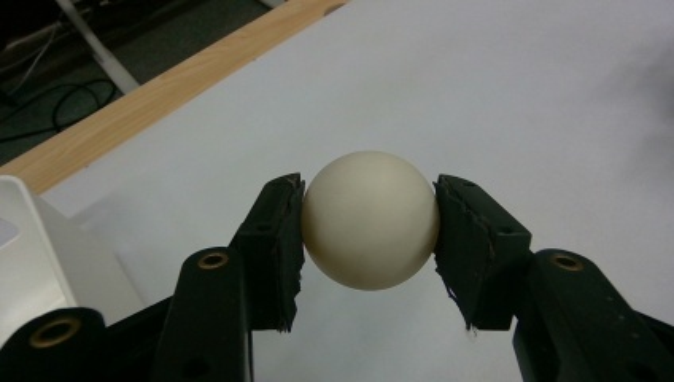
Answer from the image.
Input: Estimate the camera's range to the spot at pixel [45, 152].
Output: The spot at pixel [45, 152] sits about 36.5 centimeters away.
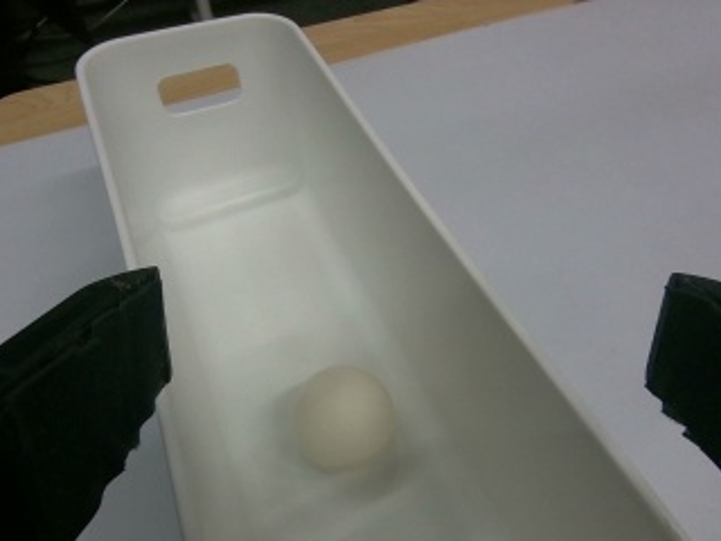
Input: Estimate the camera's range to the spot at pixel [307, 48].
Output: The spot at pixel [307, 48] sits about 22.0 centimeters away.
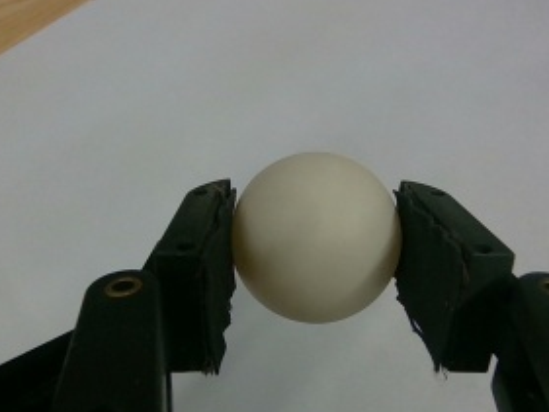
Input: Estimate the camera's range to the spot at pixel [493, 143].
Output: The spot at pixel [493, 143] sits about 25.1 centimeters away.
